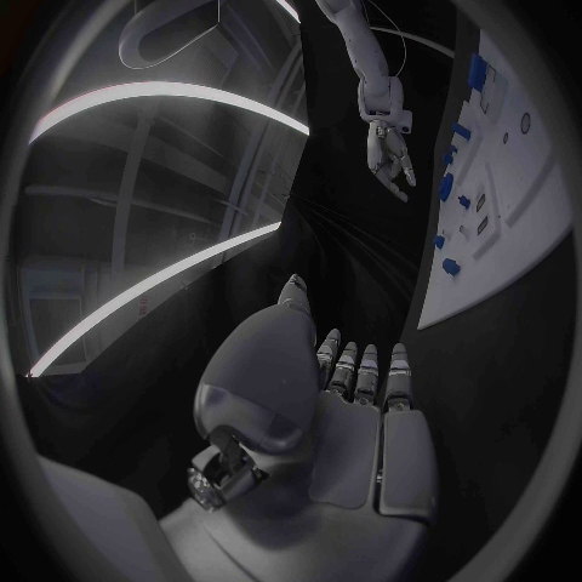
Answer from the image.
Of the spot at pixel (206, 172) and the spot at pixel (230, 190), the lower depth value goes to the spot at pixel (206, 172).
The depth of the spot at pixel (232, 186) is 229 cm.
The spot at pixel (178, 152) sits 142 cm from the camera.
